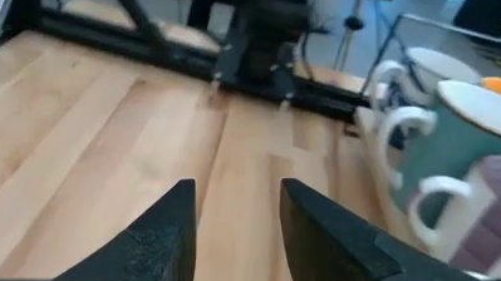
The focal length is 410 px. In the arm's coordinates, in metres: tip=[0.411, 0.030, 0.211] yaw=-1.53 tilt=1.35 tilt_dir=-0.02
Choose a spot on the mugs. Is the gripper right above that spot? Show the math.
Mugs: at (484, 134)
Where the gripper would land: below the image
Gap right in the image: about 0.246 m
Gap up in the image: about 0.195 m
Image right, in the arm's axes = (cos(yaw), sin(yaw)) = (cos(-1.53), sin(-1.53)) = (0.041, -0.999)
Image up, in the arm's axes = (-sin(yaw), cos(yaw)) = (0.999, 0.041)
Move = gap right * image right + gap up * image up = 0.246 * (0.041, -0.999) + 0.195 * (0.999, 0.041) = (0.205, -0.238) m
Goal = tip + move = (0.411, 0.030) + (0.205, -0.238) = (0.616, -0.208) m
Distance to move = sqrt(0.205^2 + (-0.238)^2) = 0.314 m
Lined up (within 0.02 m)? 0.314 >= 0.02, so no
